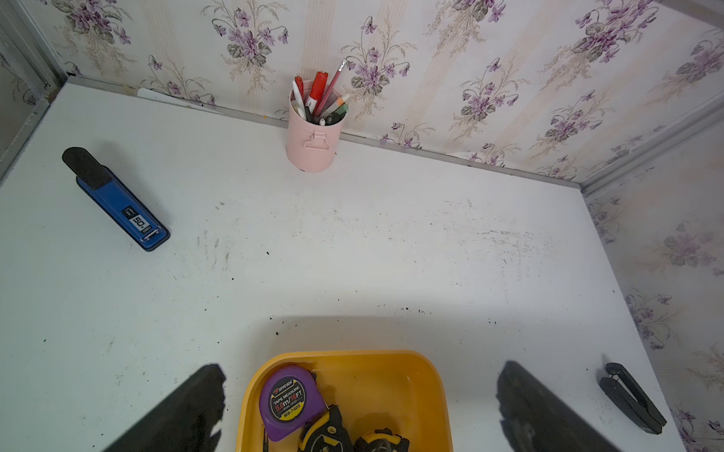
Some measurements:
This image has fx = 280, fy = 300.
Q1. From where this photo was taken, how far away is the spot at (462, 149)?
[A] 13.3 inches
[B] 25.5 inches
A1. [B] 25.5 inches

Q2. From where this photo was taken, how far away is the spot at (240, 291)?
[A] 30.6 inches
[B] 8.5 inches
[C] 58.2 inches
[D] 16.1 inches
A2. [D] 16.1 inches

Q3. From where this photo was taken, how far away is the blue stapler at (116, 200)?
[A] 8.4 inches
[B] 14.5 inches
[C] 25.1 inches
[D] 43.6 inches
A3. [B] 14.5 inches

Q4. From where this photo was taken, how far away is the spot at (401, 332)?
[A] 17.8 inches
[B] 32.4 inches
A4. [A] 17.8 inches

